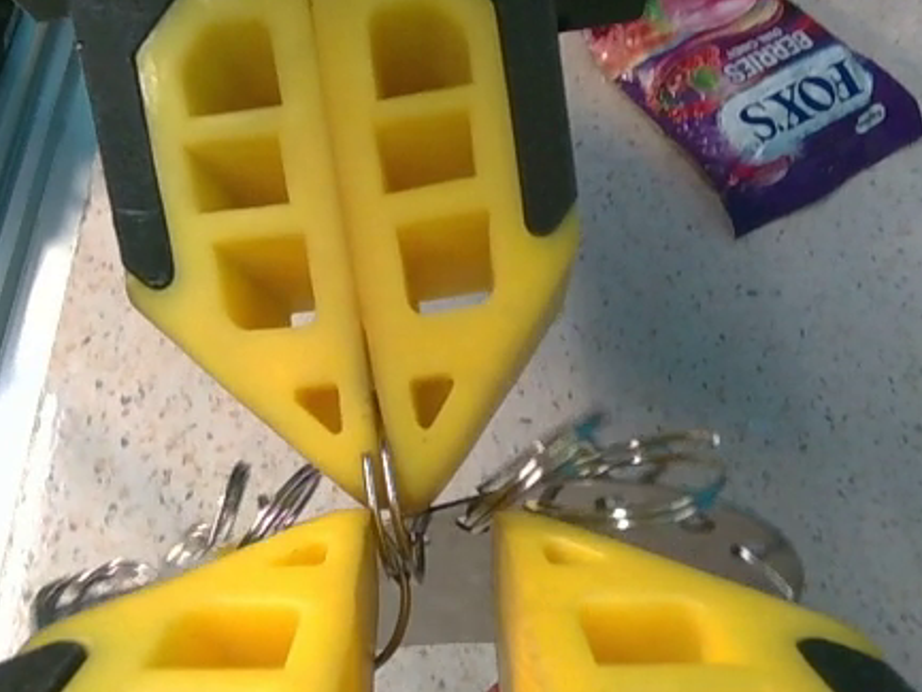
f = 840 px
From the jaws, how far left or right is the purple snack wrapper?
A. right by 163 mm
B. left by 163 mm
A.
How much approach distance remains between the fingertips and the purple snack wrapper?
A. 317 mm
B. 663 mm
A.
